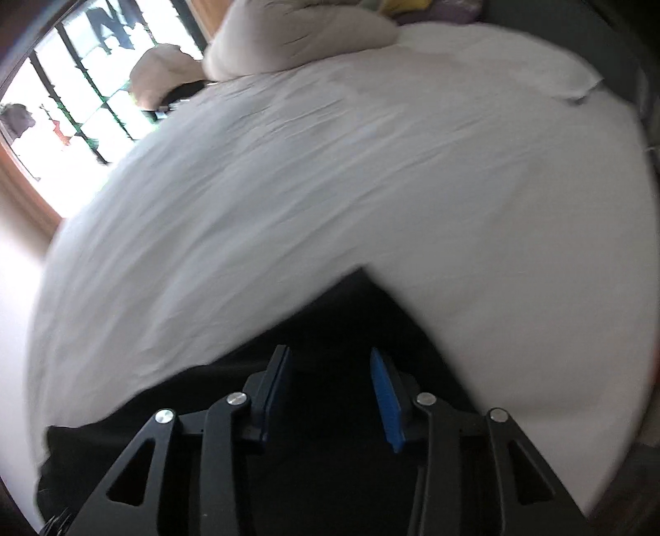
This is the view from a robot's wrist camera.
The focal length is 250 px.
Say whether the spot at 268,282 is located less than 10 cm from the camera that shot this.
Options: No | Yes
No
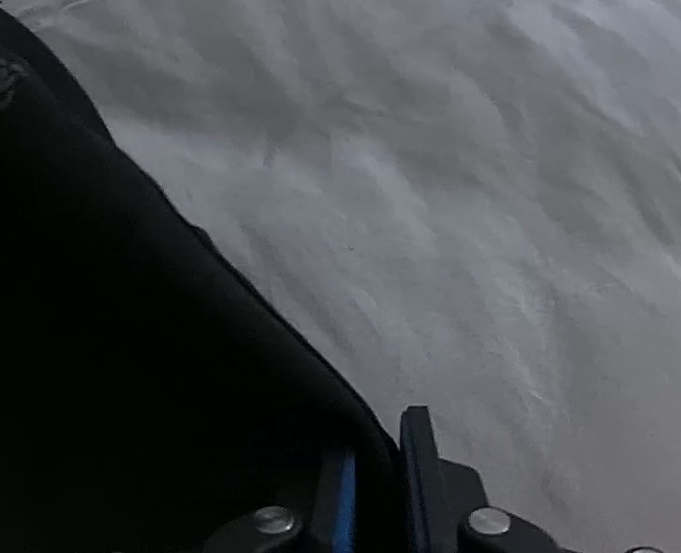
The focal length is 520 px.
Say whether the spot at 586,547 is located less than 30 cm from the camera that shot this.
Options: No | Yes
Yes
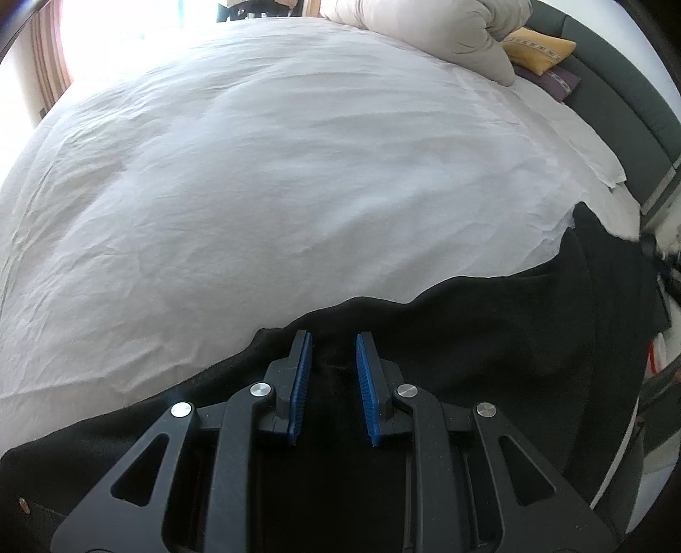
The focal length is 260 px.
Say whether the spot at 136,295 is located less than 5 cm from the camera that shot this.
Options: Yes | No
No
